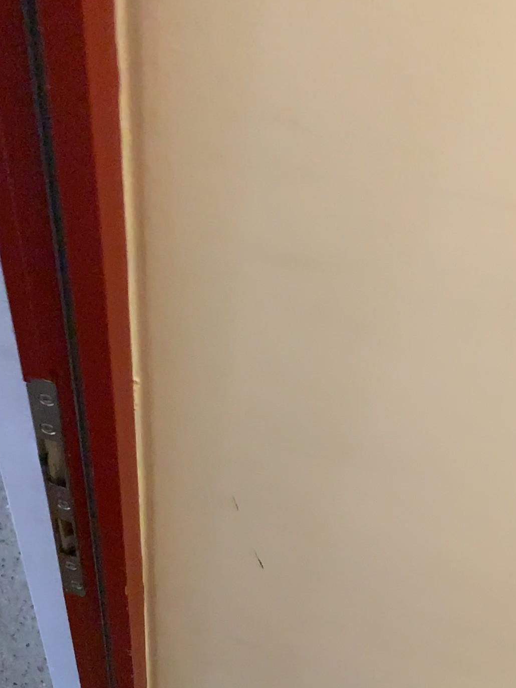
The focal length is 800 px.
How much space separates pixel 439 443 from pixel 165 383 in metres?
0.14

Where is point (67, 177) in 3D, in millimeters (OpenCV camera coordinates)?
(-74, -65, 314)

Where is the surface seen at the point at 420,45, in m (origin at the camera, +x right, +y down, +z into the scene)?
(0.05, -0.10, 0.27)

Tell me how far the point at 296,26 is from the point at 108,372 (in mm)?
183

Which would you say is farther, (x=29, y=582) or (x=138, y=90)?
(x=29, y=582)

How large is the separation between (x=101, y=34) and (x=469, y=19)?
120 mm

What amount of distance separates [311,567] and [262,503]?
2.5 inches

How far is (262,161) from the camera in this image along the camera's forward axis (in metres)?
0.32

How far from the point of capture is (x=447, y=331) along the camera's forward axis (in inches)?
13.7

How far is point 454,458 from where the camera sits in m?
0.40

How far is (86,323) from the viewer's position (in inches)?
14.2

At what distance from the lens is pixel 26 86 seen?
301 mm

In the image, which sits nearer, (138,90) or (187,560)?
(138,90)

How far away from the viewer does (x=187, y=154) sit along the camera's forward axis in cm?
32

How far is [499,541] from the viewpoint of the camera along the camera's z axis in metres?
0.43

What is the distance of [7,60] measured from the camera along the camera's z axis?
30cm

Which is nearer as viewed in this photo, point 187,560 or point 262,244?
point 262,244

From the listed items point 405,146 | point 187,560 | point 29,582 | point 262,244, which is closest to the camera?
point 405,146

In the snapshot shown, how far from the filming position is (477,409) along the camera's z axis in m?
0.37

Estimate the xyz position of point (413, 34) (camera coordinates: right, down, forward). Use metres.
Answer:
(0.05, -0.10, 0.27)

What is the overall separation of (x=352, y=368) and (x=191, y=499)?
0.16m

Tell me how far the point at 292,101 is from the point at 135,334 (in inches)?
5.9

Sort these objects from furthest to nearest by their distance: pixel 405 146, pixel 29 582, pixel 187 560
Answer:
1. pixel 29 582
2. pixel 187 560
3. pixel 405 146
